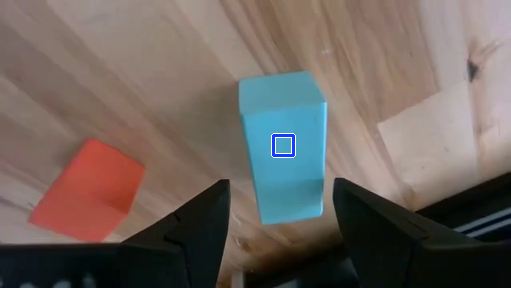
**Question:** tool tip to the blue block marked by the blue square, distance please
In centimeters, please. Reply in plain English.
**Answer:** From the fingertips, the distance to the blue block marked by the blue square comes to 2.2 cm.

